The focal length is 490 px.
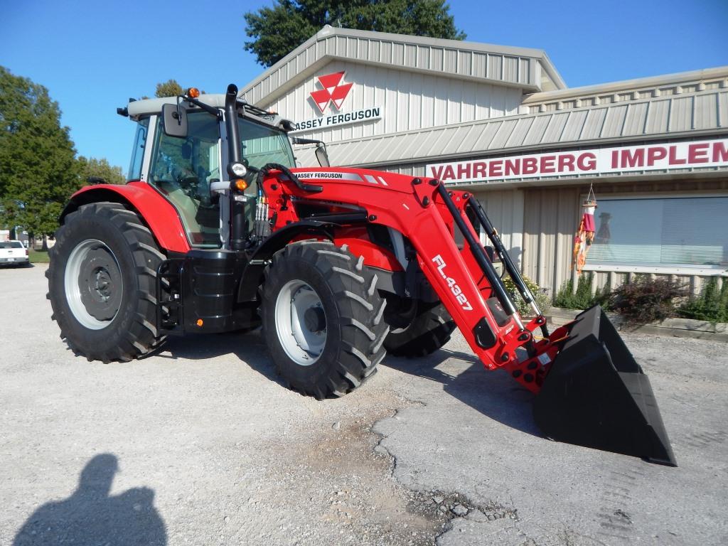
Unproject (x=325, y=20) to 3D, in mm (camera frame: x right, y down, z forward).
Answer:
(-2011, -13362, 25875)

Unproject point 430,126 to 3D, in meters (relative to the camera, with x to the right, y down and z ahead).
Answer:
(1.38, -3.04, 10.18)

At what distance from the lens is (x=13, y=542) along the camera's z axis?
7.11 feet

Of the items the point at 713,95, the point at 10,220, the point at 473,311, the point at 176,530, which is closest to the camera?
the point at 176,530

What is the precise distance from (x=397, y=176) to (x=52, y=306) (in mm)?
3929

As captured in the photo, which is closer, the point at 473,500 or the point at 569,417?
the point at 473,500

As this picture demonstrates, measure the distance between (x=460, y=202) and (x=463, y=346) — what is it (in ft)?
7.89

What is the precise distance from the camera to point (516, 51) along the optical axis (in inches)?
346

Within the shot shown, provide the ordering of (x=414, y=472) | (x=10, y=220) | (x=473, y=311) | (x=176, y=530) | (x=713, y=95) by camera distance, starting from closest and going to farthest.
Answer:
(x=176, y=530) < (x=414, y=472) < (x=473, y=311) < (x=713, y=95) < (x=10, y=220)

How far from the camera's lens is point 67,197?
94.6 ft

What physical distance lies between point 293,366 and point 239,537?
5.79 feet

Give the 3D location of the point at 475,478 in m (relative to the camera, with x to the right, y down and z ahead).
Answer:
(0.63, 1.16, 2.77)

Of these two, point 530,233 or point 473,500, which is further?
point 530,233

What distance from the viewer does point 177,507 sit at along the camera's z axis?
2.43 meters

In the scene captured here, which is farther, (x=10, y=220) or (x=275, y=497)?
(x=10, y=220)

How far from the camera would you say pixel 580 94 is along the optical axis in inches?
323

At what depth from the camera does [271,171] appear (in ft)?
15.2

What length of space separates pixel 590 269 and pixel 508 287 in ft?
6.09

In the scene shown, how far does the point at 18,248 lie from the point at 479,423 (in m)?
24.5

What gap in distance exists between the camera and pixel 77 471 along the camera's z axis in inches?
109

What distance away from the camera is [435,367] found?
5.01 m

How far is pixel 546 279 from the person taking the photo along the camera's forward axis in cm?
854

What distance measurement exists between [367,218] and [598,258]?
572cm
